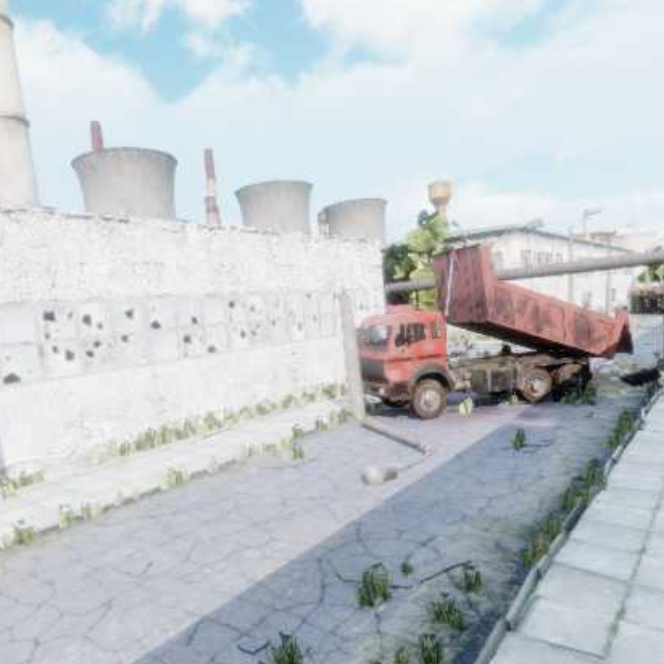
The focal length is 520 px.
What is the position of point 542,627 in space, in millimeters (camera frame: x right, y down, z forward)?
(2532, 3638, 6386)

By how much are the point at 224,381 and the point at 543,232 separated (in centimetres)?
4541

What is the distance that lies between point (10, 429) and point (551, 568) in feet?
46.3

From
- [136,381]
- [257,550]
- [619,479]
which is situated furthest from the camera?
[136,381]

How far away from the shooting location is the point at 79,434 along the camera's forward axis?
1566cm

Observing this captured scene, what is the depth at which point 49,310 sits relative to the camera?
32577 millimetres

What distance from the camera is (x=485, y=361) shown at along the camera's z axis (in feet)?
65.2

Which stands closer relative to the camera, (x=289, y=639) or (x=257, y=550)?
(x=289, y=639)

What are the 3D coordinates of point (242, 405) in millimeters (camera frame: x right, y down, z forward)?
(-3973, 3230, 21884)

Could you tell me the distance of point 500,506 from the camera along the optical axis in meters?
10.3

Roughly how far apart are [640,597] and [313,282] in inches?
823

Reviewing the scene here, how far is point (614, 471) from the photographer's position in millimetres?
12088

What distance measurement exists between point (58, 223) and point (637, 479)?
1685cm

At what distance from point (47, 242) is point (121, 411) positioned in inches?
236

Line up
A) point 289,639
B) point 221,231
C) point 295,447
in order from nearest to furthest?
1. point 289,639
2. point 295,447
3. point 221,231

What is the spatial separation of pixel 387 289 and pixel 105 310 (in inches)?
790

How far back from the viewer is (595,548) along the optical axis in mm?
8368

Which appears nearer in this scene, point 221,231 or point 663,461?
point 663,461

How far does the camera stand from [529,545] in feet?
28.3

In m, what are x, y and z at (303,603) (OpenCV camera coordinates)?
(-0.42, 3.88, 7.02)

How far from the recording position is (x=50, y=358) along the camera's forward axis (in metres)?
32.4

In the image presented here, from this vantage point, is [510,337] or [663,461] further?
[510,337]

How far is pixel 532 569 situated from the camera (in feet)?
24.8
